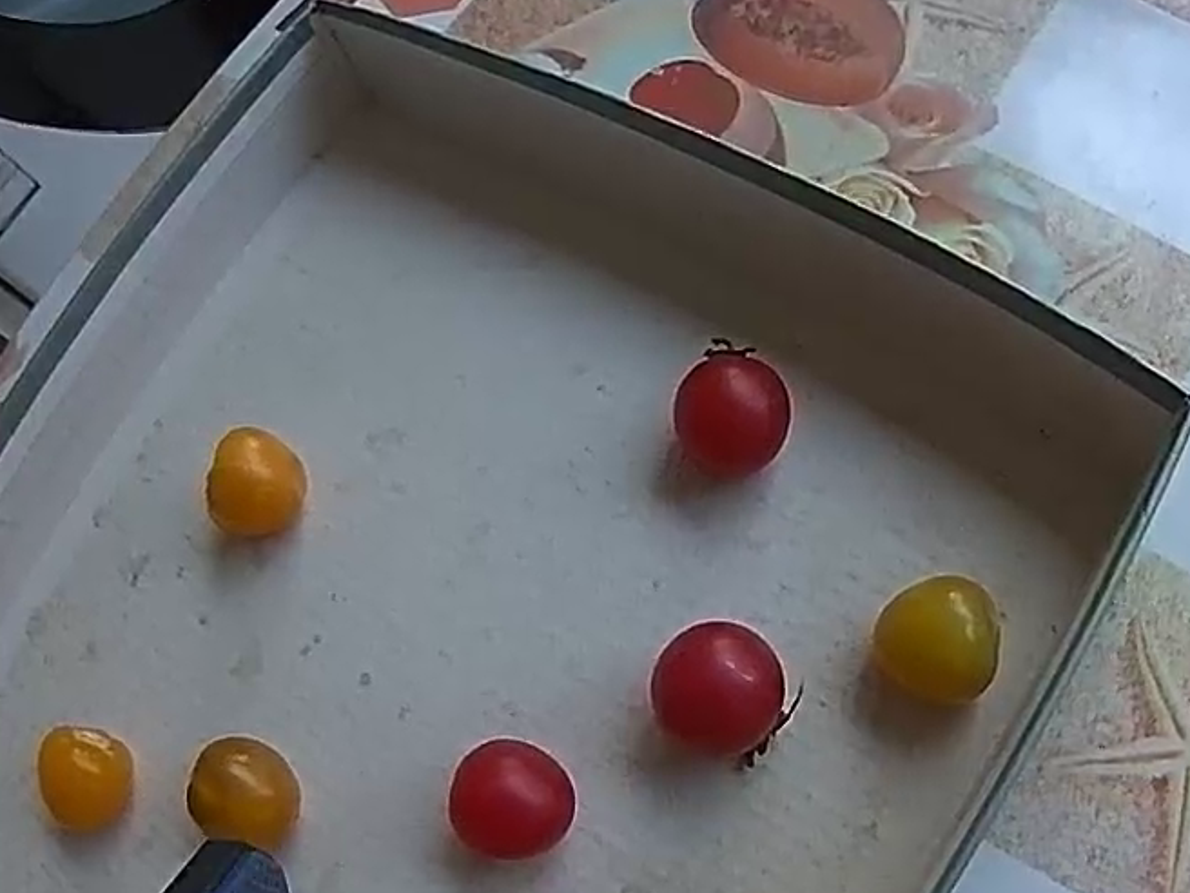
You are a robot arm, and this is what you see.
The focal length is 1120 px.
Would the claim 'the yellow-orange tomato at (77, 765) sits to the left of the small red tomato at (510, 804) from the camera's view' be accurate?
yes
Someone faces the lens and wants the yellow-orange tomato at (77, 765). Starting from the small red tomato at (510, 804), which way should they reach, their left or right?
right
